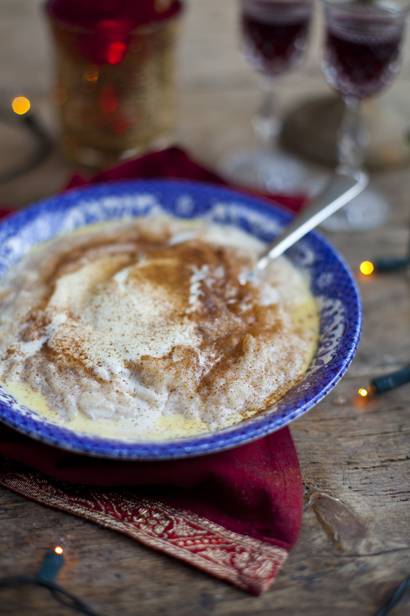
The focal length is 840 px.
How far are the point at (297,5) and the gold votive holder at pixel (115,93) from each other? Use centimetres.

13.4 cm

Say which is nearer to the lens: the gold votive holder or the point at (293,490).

the point at (293,490)

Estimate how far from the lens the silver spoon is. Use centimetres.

49.4 cm

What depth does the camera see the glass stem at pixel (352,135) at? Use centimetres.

56.5 cm

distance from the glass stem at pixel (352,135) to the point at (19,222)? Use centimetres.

23.1 cm

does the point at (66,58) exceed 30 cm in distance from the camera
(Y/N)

Y

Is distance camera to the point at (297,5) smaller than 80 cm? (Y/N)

Y

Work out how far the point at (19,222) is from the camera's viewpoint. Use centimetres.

49.1 cm

